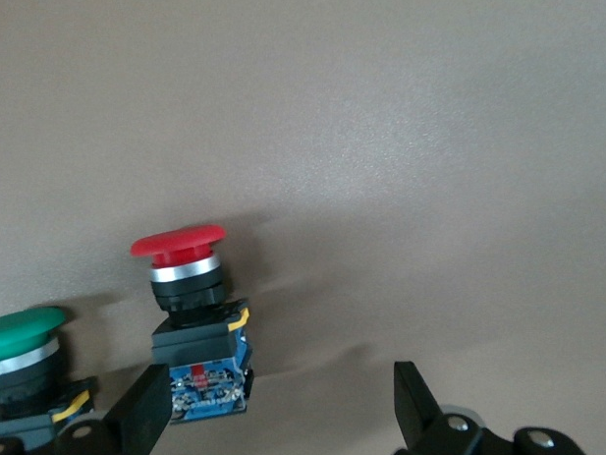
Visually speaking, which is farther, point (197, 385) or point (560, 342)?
point (560, 342)

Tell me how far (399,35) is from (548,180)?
0.320 feet

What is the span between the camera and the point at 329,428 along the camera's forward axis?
0.609 ft

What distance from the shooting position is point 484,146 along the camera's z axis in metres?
0.177

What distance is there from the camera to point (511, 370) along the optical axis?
183 mm

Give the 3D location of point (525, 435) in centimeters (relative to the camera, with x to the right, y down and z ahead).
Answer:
(5.8, 5.4, 9.6)

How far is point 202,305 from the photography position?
159mm

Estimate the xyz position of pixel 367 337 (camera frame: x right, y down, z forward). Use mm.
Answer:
(31, 53, 183)

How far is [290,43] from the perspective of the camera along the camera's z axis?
17.4 cm

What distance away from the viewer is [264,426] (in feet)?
0.612

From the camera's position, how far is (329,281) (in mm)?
181

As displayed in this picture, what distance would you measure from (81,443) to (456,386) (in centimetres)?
16.0

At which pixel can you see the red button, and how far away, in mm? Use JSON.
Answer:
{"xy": [192, 309], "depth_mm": 161}

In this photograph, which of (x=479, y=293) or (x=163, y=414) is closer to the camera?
(x=163, y=414)

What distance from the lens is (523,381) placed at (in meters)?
0.183

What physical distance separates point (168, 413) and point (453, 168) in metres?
0.161

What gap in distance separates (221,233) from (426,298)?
0.101 m

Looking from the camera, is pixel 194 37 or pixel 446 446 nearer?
pixel 446 446
